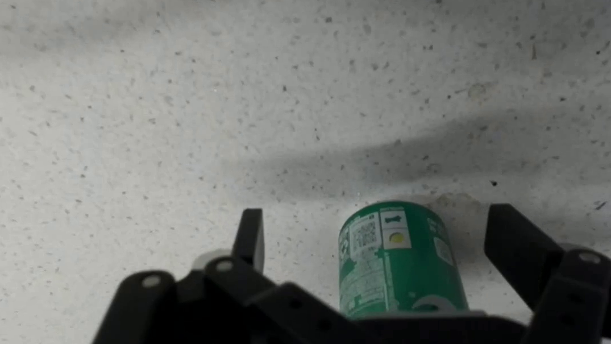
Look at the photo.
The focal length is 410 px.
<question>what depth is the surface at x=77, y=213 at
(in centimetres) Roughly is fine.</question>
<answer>23 cm</answer>
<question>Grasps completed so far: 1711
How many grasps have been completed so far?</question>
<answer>1711 grasps</answer>
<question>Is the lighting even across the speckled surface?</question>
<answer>No, there are soft, darker shadows across parts of the surface.</answer>
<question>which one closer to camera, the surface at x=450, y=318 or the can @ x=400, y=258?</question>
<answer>The surface at x=450, y=318</answer>
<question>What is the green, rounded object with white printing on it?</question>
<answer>It looks like a green can or similar cylindrical container with a printed label.</answer>
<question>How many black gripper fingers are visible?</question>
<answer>There are two black gripper fingers visible.</answer>
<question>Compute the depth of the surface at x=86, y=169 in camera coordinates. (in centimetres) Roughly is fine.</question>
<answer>21 cm</answer>
